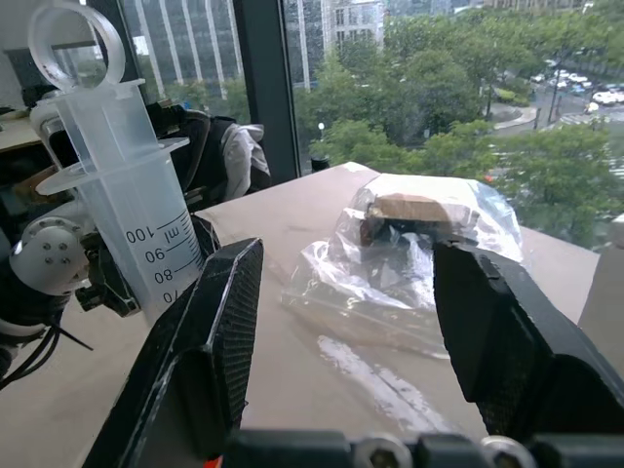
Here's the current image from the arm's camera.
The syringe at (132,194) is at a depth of 18.9 cm.
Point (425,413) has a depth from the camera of 31.3 cm.
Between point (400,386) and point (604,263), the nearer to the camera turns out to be point (604,263).
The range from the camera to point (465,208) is 45.5 cm.
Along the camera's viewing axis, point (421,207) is 48.1 cm out.
